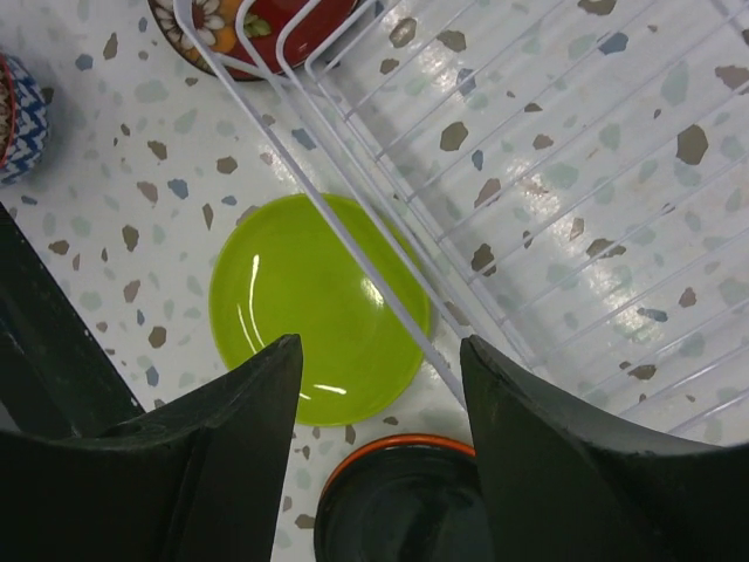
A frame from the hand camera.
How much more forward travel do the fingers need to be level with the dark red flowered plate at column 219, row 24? Roughly 243 mm
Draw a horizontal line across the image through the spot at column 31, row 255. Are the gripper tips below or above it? Below
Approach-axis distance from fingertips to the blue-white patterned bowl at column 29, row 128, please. Roughly 198 mm
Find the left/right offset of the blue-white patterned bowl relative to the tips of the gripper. 239 mm to the left
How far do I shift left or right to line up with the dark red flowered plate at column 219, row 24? 107 mm to the left
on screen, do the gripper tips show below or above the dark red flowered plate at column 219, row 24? Below
